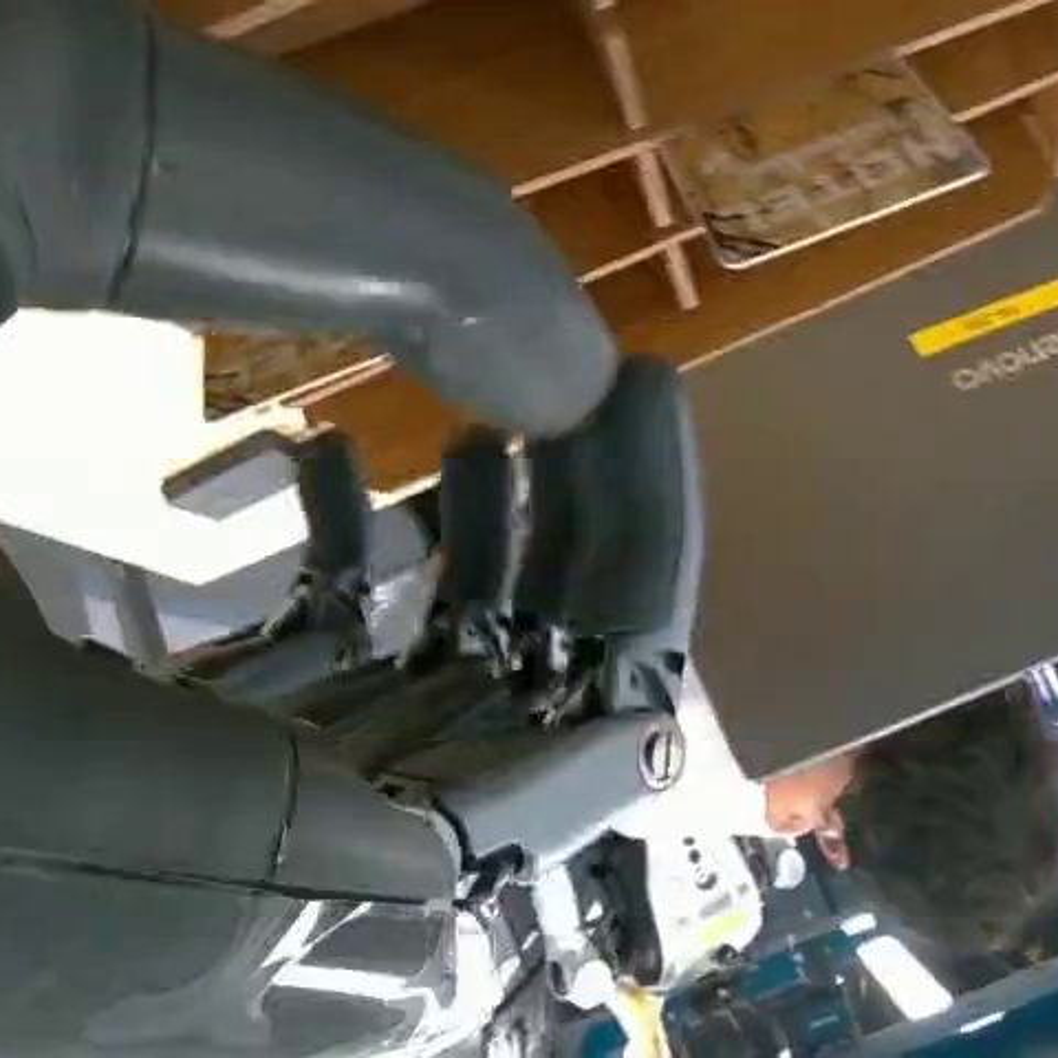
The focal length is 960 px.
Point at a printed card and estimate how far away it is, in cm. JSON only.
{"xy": [823, 157], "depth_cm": 19.3}
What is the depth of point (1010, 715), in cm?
76.0
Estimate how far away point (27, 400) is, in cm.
39.9
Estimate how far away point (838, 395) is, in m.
0.410
